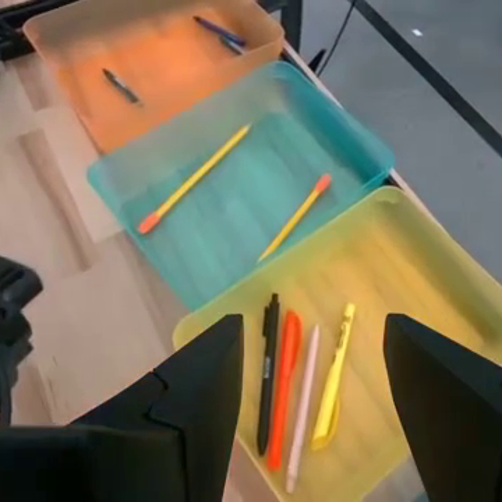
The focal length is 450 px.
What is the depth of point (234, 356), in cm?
8.6
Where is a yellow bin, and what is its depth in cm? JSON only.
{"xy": [382, 260], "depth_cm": 48.2}
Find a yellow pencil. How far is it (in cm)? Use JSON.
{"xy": [152, 218], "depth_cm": 48.5}
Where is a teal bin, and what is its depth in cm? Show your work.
Pixel: (307, 141)
Opposite edges: (135, 243), (338, 108)
Size in pixels = sqrt((338 - 135)^2 + (243 - 108)^2) = 244 px
Actual size ≈ 27.2 cm
Depth = focal length * actual size / size in pixels = 450 * 27.2 / 244 = 50.2 cm
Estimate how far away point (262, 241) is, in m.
0.485
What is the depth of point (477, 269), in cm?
41.7
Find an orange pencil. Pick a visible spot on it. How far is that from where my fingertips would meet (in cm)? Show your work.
Where the fingertips would meet: at (324, 329), depth ≈ 10.9 cm
Orange pencil: at (292, 321), depth ≈ 43.4 cm
Forward = object depth - fingertip depth = 43.4 - 10.9 = 32.5 cm
Right of the fingertips ≈ 0.1 cm
Down from the fingertips ≈ 4.7 cm
Distance = sqrt(forward^2 + right^2 + down^2) = sqrt(32.5^2 + 0.1^2 + 4.7^2) = 32.8 cm
